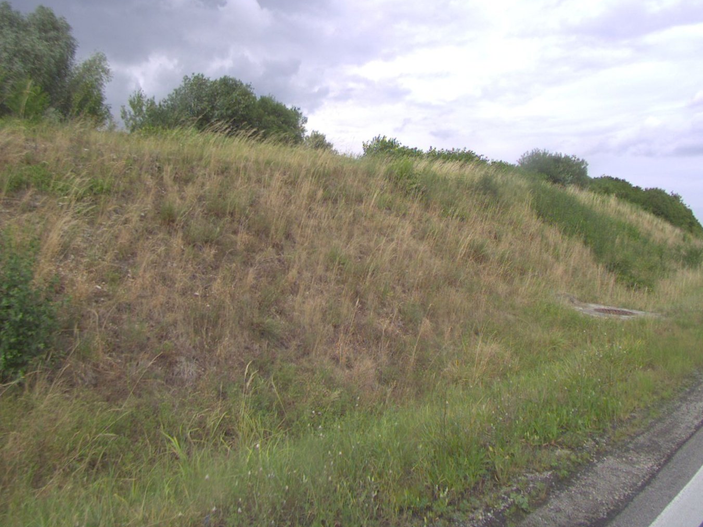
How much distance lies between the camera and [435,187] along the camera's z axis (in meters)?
15.2

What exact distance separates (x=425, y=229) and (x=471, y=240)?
4.37 ft

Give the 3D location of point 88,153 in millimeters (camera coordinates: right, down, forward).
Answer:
(-4288, -1717, 8149)

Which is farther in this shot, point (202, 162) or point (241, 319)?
point (202, 162)

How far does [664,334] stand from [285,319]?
6.03 metres

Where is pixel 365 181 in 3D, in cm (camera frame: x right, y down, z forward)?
(35, -202, 1312)

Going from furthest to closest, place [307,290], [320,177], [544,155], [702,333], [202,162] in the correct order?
[544,155] → [320,177] → [202,162] → [702,333] → [307,290]

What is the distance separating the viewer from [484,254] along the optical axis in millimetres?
12508

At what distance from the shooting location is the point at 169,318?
608cm

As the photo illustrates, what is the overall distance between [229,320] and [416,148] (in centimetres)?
2915

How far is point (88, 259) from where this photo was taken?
6175 mm

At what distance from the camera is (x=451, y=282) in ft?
34.2

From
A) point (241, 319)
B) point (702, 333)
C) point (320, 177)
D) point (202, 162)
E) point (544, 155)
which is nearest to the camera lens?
point (241, 319)

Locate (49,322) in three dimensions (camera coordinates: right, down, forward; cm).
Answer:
(-311, 58, 520)

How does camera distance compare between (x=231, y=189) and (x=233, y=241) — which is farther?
(x=231, y=189)

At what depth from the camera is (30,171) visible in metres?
6.99

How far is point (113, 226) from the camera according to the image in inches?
267

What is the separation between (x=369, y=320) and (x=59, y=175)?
4.95m

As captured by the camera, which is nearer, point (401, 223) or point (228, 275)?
point (228, 275)

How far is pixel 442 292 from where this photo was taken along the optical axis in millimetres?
9671

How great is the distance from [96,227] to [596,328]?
822 cm

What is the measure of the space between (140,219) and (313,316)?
9.51 ft

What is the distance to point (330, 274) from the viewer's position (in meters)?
8.42
